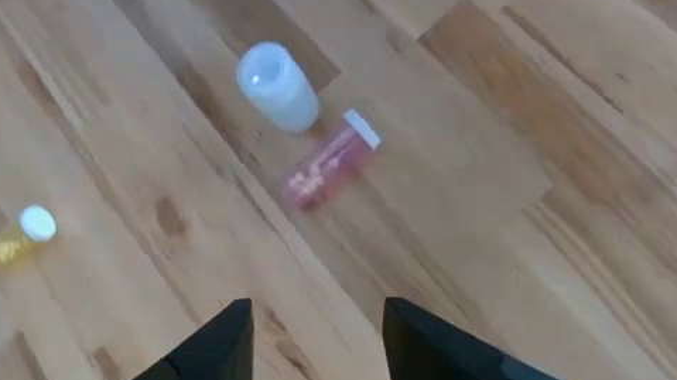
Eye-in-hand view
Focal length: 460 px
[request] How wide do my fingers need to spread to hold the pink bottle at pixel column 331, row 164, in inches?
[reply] I'd estimate 1.1 in.
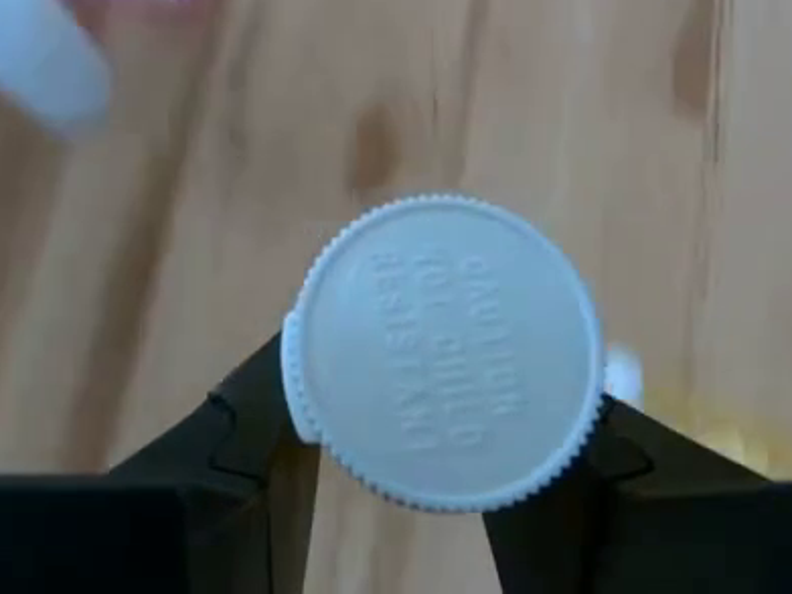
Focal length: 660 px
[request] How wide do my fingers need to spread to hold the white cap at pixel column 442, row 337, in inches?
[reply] I'd estimate 1.1 in.
